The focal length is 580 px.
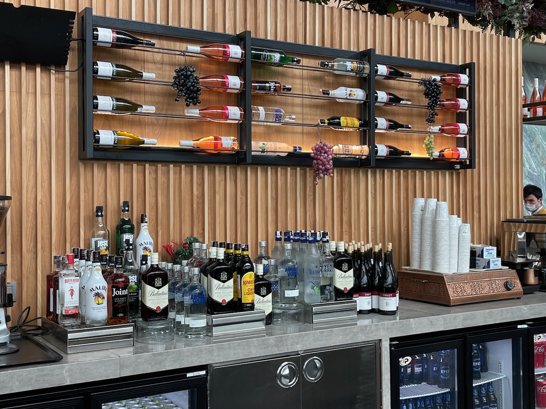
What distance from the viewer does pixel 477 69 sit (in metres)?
4.25

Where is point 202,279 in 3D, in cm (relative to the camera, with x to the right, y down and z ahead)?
(-32, 34, 265)

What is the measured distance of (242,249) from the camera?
2664mm

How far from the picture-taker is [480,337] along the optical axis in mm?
3197

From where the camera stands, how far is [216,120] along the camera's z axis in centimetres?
313

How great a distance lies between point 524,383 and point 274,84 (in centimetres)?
225

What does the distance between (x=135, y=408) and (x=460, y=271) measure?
6.65 ft

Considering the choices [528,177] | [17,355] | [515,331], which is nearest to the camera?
[17,355]

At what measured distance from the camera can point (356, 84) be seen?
374cm

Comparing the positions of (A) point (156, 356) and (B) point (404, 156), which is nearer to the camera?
(A) point (156, 356)

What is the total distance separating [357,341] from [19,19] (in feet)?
7.16

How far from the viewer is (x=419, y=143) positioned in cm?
398

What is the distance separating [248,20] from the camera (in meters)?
3.40

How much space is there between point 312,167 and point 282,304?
3.32 feet

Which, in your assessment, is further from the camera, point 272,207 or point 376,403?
point 272,207

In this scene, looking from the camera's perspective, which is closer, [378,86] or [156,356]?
[156,356]

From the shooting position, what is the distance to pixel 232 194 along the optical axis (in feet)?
10.9

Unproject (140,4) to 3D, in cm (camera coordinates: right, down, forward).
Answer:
(-70, -106, 308)

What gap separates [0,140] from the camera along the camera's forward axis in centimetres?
272

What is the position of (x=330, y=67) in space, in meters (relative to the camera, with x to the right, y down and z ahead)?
(0.35, -0.83, 3.54)

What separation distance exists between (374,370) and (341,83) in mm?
1788

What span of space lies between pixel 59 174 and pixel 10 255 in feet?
1.46

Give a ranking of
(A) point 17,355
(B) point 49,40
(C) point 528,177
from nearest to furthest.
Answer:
(A) point 17,355
(B) point 49,40
(C) point 528,177
